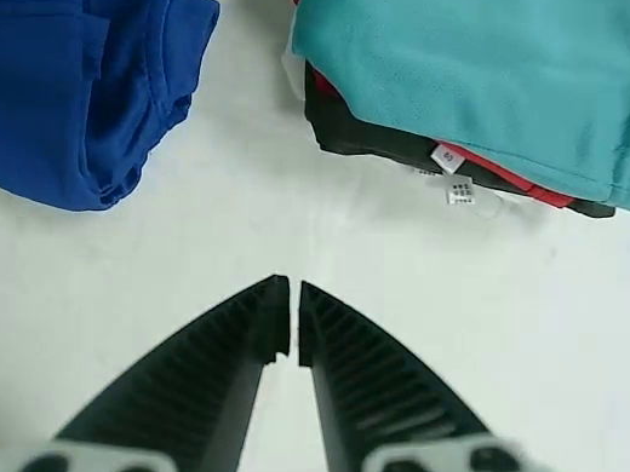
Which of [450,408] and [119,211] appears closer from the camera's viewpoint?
[450,408]

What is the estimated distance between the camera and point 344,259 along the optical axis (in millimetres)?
272

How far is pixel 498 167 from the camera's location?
0.233 meters

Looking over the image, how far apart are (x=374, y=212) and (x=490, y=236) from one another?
64 mm

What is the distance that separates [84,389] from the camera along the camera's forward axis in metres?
0.254

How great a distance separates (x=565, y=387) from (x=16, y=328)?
0.912 ft

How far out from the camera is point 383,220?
0.273 meters

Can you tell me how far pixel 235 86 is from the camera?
0.254 meters

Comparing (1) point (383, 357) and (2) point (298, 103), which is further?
(2) point (298, 103)

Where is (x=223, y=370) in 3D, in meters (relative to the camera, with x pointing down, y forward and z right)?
(0.024, 0.100, -0.017)

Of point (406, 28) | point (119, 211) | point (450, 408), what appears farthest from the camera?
point (119, 211)

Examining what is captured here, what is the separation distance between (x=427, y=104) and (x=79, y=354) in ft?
0.617

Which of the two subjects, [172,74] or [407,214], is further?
[407,214]

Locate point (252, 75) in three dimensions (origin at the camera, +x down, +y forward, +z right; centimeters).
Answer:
(-7.5, 25.5, -2.9)

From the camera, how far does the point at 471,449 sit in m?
0.078

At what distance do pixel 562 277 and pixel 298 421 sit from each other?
0.522 feet

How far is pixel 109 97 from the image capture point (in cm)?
21.6

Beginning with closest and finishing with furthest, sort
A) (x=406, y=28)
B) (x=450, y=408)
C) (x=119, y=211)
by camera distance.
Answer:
(x=450, y=408) → (x=406, y=28) → (x=119, y=211)

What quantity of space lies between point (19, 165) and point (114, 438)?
168mm

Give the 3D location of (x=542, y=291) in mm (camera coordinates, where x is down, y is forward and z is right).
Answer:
(29, 294, 122)

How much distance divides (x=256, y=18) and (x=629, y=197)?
0.181 metres

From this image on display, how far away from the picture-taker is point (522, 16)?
0.207m

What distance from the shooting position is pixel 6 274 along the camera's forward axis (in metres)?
0.243
